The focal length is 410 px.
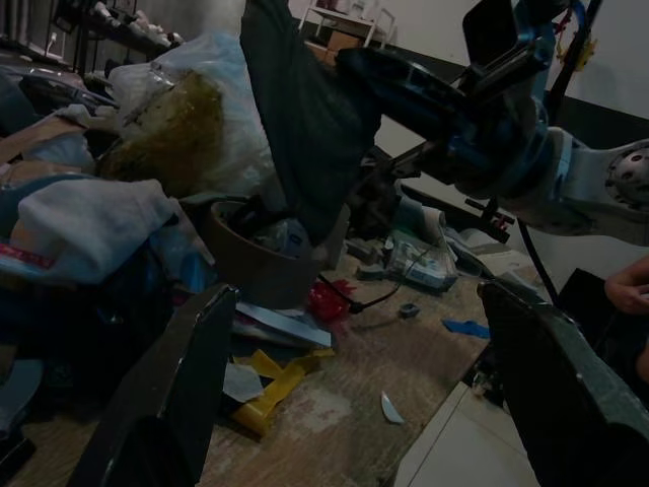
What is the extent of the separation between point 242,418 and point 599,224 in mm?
247

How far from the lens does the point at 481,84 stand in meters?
0.22

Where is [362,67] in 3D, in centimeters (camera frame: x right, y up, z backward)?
(1.7, 9.0, -21.0)

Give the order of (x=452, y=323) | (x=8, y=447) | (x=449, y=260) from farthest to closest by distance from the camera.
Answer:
(x=449, y=260) → (x=452, y=323) → (x=8, y=447)

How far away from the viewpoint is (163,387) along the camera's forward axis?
0.07 m

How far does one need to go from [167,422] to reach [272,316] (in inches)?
6.75

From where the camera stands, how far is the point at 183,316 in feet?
0.28

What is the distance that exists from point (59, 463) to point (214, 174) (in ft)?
0.71

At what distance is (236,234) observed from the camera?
9.87 inches

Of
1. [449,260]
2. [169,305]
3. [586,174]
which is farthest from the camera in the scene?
[449,260]

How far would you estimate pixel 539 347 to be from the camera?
0.263 ft

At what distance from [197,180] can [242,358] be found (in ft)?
0.51

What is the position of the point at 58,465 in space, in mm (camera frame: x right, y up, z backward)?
(-91, -75, -138)

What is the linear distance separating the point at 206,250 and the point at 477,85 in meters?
0.17

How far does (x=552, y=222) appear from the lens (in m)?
0.27

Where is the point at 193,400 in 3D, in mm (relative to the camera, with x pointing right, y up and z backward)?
(-25, -28, -74)

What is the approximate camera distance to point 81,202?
0.559 ft

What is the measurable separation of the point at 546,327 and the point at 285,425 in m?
0.14

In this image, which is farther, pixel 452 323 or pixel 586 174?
pixel 452 323

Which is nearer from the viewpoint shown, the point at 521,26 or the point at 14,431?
the point at 14,431

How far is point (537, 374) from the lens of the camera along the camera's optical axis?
80 millimetres

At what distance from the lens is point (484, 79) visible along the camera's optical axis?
0.726 ft

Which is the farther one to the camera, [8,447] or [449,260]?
[449,260]
